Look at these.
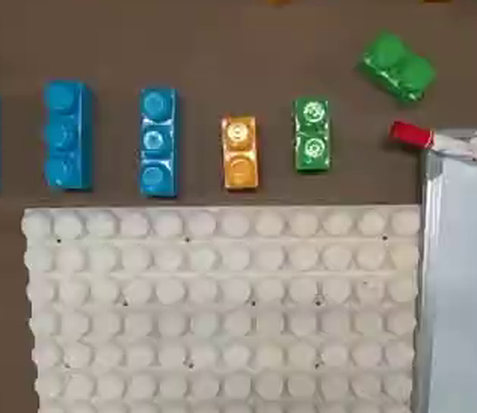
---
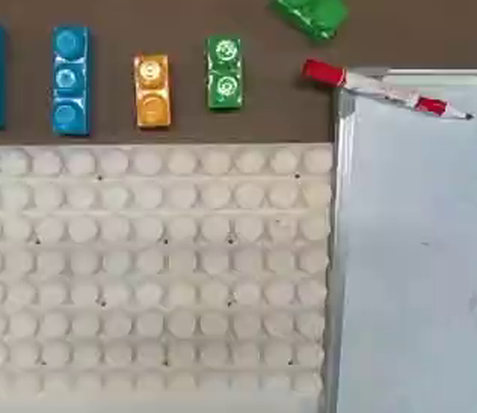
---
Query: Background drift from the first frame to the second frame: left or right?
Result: Left.
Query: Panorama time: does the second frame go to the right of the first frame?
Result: Yes.
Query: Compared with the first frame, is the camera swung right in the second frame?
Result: Yes.
